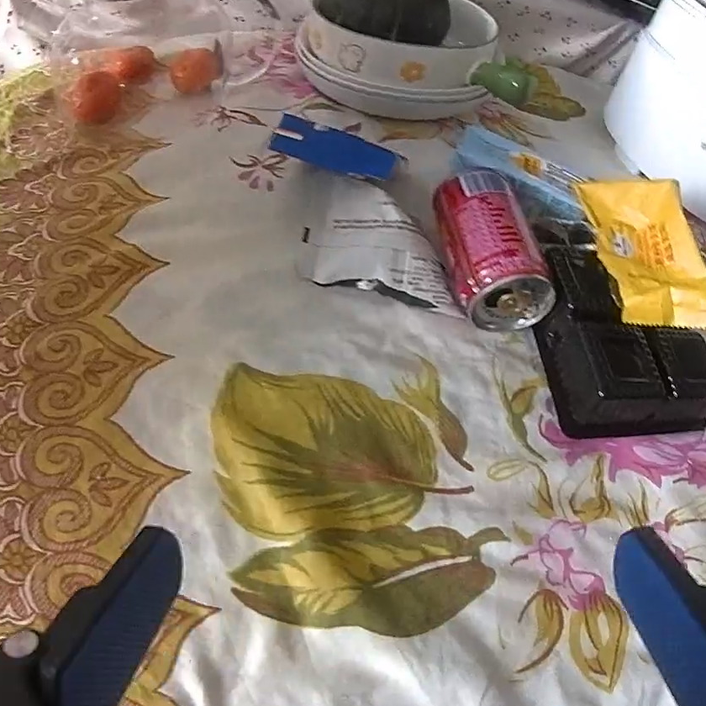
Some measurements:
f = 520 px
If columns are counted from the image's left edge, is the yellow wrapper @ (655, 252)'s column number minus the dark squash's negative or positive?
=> positive
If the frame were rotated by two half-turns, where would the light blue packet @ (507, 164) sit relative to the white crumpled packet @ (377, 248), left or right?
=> right
